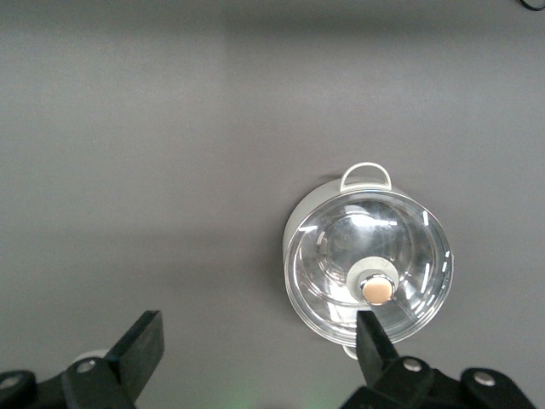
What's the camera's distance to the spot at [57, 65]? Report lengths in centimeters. ~55.2 cm
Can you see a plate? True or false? false
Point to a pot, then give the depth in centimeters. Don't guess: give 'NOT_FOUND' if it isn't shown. [368, 267], 43.0 cm
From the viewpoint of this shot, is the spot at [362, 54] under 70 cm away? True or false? true
